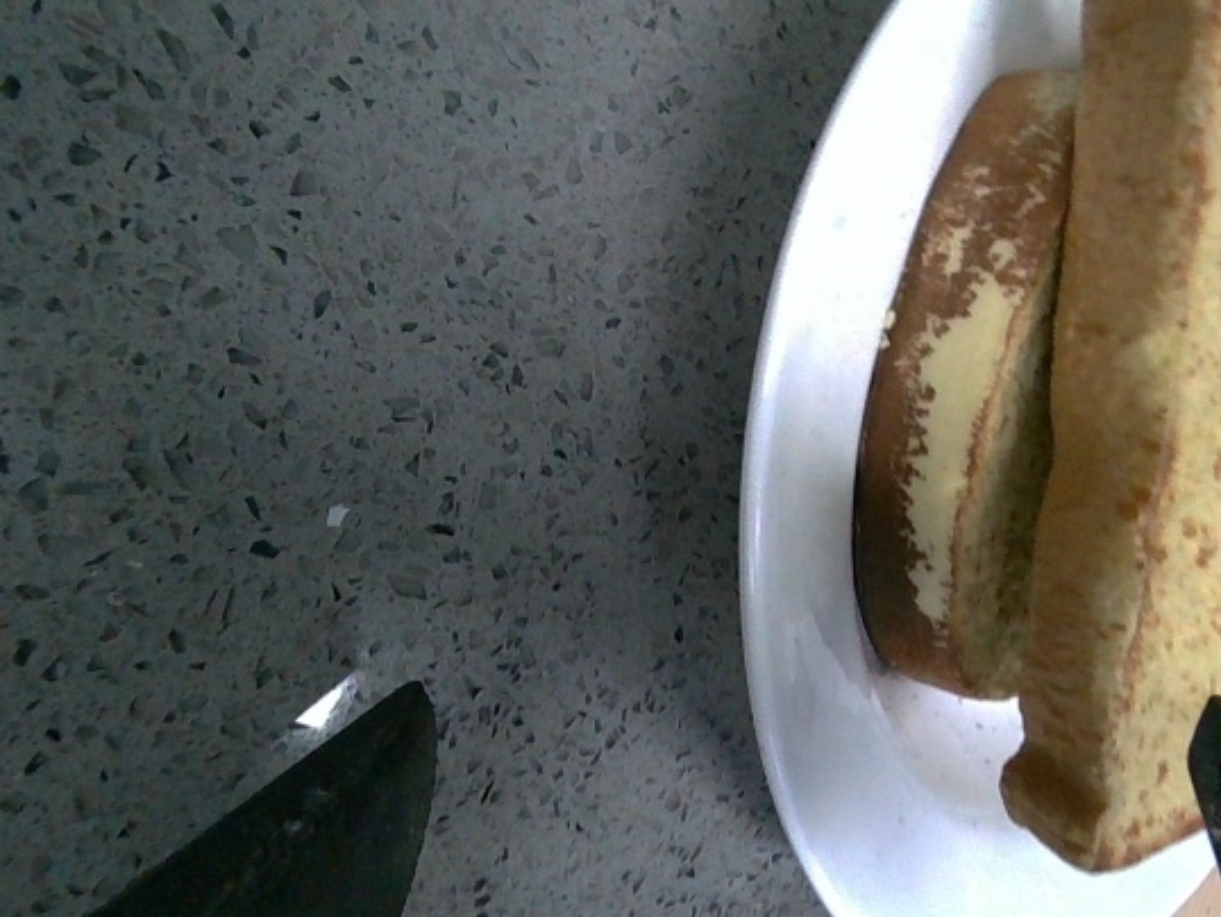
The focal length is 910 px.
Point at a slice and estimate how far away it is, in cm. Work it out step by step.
Position in the image: (956, 421)
Endpoints: (923, 679), (1007, 76)
Span in the image = √((1007 − 923)² + (679 − 76)²) = 609 px
Actual span ≈ 8.9 cm
Depth = focal length × actual span / span in the image = 910 × 8.9 / 609 = 13.3 cm
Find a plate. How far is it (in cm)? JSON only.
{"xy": [879, 761], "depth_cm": 14.0}
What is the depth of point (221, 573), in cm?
9.6
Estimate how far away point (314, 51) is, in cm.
9.2
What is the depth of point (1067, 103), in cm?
11.9
